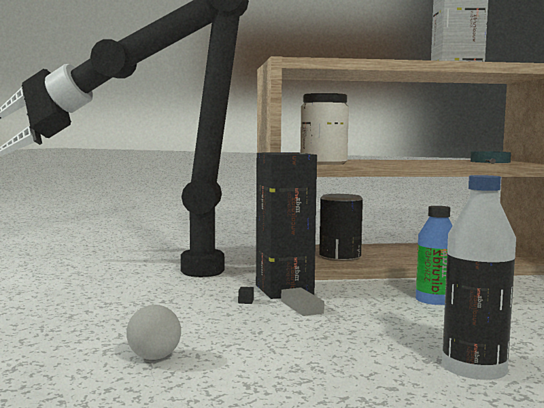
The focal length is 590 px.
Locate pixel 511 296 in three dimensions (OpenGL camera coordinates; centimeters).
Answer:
(23.6, -9.1, -58.1)

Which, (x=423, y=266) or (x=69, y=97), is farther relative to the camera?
(x=69, y=97)

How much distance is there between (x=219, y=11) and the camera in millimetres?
919

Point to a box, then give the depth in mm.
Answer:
[285,222], 835 mm

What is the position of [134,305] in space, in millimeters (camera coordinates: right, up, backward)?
(-189, -139, -808)

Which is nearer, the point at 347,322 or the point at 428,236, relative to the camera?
the point at 347,322

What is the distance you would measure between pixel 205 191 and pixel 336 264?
9.96 inches

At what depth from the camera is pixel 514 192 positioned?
1.14 m

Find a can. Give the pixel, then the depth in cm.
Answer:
[341,227], 100.3 cm

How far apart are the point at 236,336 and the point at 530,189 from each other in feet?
2.22

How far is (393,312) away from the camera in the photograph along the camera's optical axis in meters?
0.79

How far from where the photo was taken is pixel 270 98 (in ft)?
2.97

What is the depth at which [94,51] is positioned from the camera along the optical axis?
0.92m

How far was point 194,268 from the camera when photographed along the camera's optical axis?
3.147 ft

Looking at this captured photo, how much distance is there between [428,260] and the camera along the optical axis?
822 millimetres

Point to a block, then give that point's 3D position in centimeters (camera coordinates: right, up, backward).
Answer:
(245,295), at (-3.6, -12.7, -81.8)

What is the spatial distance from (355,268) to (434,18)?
492 mm

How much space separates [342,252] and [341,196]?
96 mm

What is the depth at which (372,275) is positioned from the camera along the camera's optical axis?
3.158ft

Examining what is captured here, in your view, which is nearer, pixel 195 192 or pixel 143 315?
pixel 143 315

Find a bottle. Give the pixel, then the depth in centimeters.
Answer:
(433, 256), 81.7 centimeters
